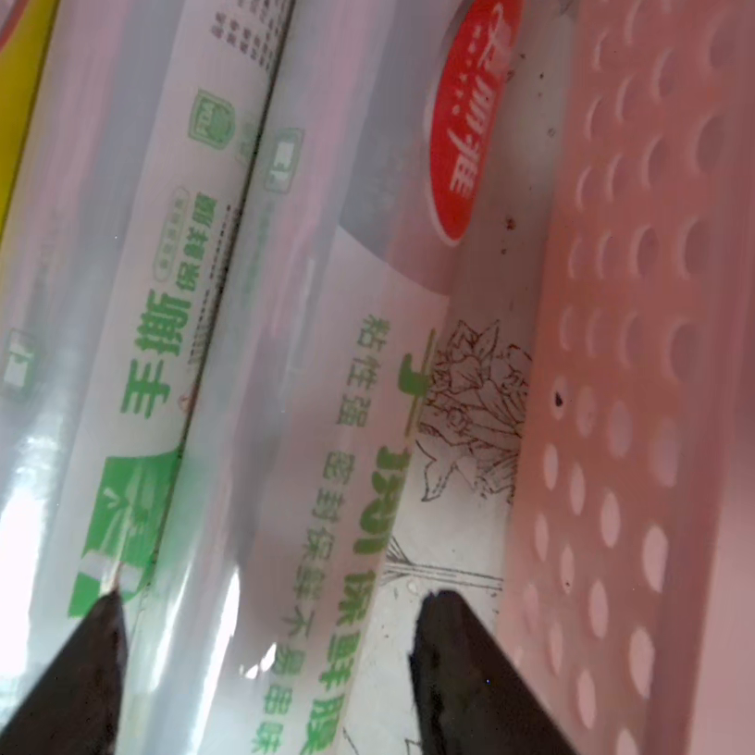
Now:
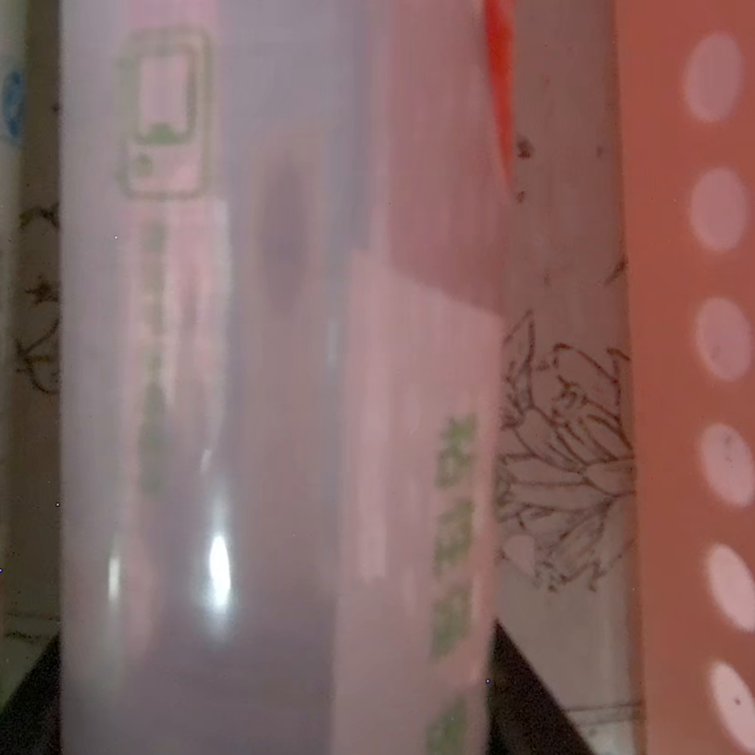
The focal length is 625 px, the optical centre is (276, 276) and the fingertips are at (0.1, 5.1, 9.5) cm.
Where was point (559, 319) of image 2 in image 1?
[513, 330]
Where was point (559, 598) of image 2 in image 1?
[486, 502]
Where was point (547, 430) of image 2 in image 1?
[496, 395]
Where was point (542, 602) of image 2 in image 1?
[476, 502]
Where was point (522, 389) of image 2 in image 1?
[485, 367]
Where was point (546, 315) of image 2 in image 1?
[506, 326]
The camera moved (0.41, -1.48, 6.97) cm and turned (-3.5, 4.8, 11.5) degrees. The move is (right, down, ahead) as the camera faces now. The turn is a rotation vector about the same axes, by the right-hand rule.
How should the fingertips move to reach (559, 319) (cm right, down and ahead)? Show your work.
Same point in image 1: (513, 330)
Lens distortion: small
Corrected for the turn = (513, 330) rotated by (3.5, -4.8, -11.5) degrees = (457, 249)
Parallax in x = 457 - 559 = -102 px
Pixels from centre = 457 - 276 = 181 px
Depth = (focal length * move right - pixels from centre * move ahead) / parallax = (625 * 0.41 - 181 * 6.97) / (-102) = (256.25 - 1261.57) / (-102) = -1005.32 / (-102) = 9.9 cm
Right of the camera = (x - centre x) * depth / focal length = (559 - 276) * 9.9 / 625 = 4.5 cm
Down from the camera = (y - centre y) * depth / focal length = (319 - 276) * 9.9 / 625 = 0.7 cm
Offset = (right, down, depth) - fingertips = (4.5, 0.7, 9.9) - (0.1, 5.1, 9.5) = (4.4, -4.4, 0.4) cm
Between the fingers? no
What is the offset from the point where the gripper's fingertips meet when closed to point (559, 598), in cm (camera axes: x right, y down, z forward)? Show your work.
Same point in image 1: (486, 502)
Lens distortion: small
Corrected for the turn = (486, 502) rotated by (3.5, -4.8, -11.5) degrees = (461, 416)
Parallax in y = 416 - 598 = -182 px
Pixels from centre = 416 - 276 = 140 px
Depth = (focal length * move down - pixels from centre * move ahead) / parallax = (625 * (-1.48) - 140 * 6.97) / (-182) = (-925 - 975.8) / (-182) = -1900.8 / (-182) = 10.4 cm
Right of the camera: about 4.7 cm
Down from the camera: about 5.0 cm
Offset = (right, down, depth) - fingertips = (4.7, 5.0, 10.4) - (0.1, 5.1, 9.5) = (4.6, -0.1, 0.9) cm
Between the fingers? maybe
